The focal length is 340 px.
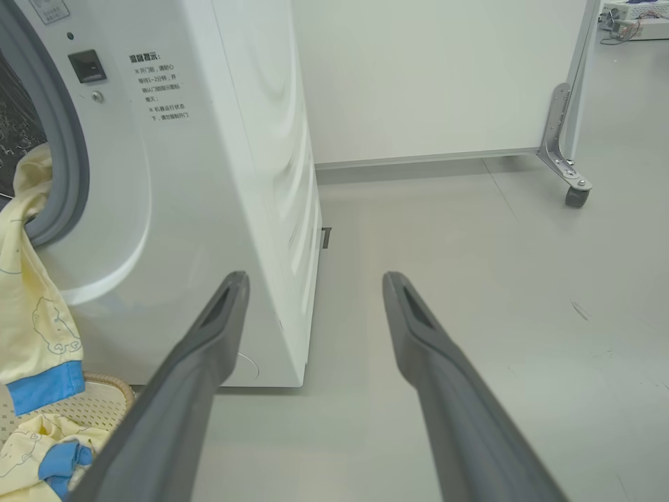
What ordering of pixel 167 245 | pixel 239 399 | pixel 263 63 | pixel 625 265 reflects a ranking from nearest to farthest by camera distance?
pixel 167 245, pixel 263 63, pixel 239 399, pixel 625 265

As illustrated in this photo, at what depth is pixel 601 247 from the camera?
0.675 m

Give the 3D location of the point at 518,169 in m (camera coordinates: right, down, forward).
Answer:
(0.463, -0.204, 0.932)

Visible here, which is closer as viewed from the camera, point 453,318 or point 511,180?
point 453,318

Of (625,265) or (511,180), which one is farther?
(511,180)

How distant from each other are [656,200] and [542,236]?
29.7 cm

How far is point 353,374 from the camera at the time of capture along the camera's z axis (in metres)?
0.484

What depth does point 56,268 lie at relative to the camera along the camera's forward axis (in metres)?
0.329

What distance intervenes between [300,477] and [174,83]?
16.13 inches

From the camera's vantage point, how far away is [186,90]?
0.215 meters

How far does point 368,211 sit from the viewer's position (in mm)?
833

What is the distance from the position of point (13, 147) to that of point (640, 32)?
3.483 meters

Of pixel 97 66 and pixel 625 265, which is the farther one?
pixel 625 265

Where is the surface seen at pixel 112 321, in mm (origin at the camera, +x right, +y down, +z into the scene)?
(-248, 77, 353)

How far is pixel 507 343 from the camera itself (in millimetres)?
517

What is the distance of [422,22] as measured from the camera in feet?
2.357

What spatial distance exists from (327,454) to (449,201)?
0.631m

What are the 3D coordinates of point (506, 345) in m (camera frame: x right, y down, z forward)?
(0.250, 0.139, 0.515)

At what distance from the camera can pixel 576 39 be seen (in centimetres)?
74.7

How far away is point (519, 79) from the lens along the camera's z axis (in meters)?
0.790

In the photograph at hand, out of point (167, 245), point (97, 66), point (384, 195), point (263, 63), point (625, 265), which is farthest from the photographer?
point (384, 195)

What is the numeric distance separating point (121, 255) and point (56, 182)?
8.1cm

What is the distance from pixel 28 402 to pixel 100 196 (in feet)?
0.779
